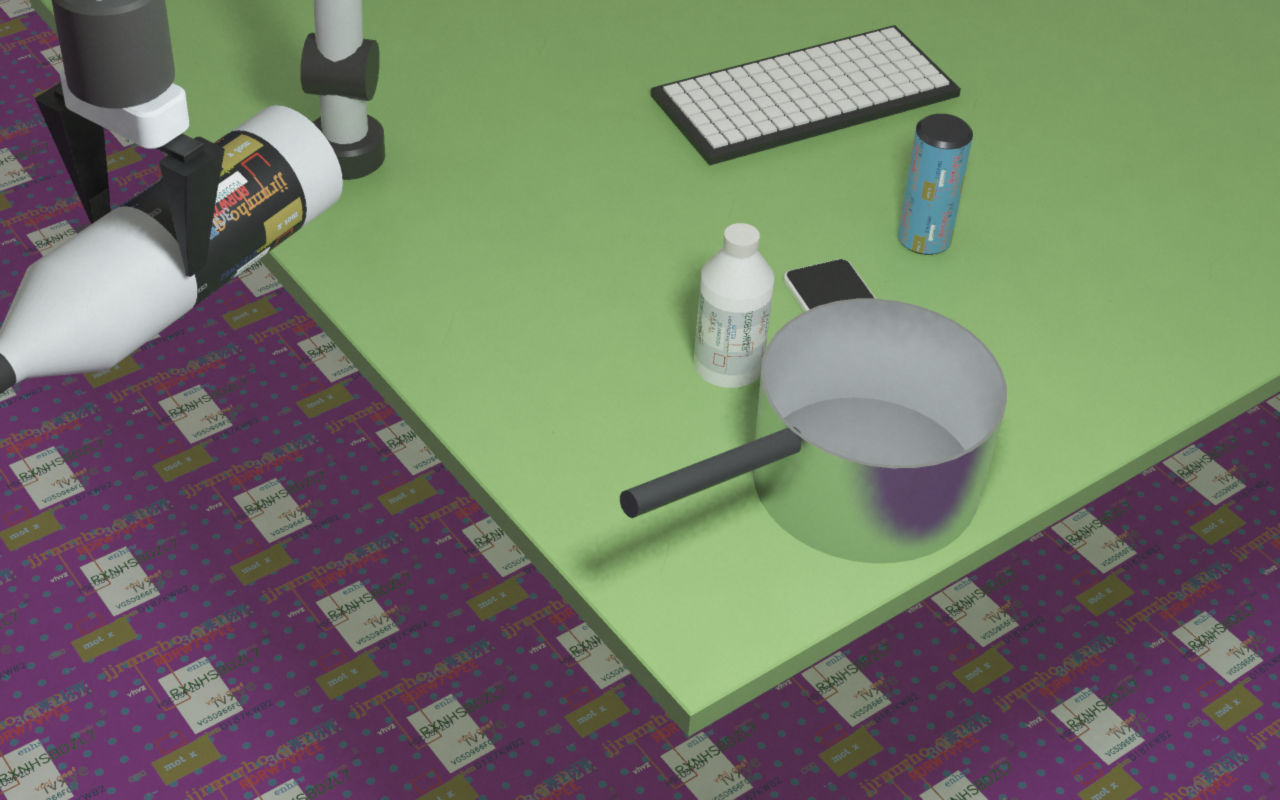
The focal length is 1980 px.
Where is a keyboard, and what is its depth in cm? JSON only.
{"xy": [803, 94], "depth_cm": 205.3}
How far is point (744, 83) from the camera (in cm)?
206.2
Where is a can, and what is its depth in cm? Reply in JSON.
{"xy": [934, 183], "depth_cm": 183.6}
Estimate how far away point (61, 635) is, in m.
2.620
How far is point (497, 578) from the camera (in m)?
2.725
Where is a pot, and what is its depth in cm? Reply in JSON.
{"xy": [869, 412], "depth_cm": 173.4}
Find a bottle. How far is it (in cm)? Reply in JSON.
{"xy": [734, 310], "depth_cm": 169.1}
